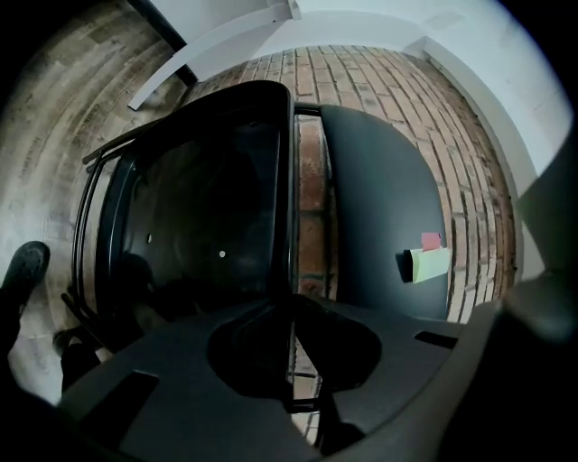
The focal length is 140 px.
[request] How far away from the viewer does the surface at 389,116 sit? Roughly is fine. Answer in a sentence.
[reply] I'd say 242 mm.
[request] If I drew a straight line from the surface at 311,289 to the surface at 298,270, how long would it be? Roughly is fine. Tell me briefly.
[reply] Approximately 42 mm.
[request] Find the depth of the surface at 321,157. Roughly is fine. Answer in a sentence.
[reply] The surface at 321,157 sits about 265 mm away.
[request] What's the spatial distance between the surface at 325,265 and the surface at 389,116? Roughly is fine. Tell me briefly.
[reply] Roughly 403 mm.
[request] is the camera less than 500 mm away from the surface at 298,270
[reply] yep
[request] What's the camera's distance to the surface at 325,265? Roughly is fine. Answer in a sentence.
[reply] That's 238 mm.
